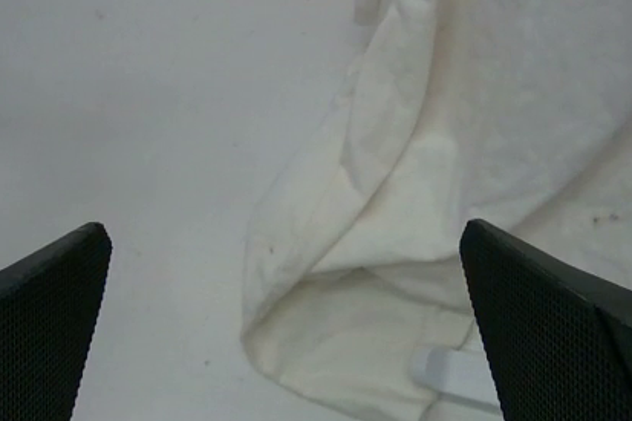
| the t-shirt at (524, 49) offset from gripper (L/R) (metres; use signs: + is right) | +0.137 |
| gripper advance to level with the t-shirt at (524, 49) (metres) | 0.187 |
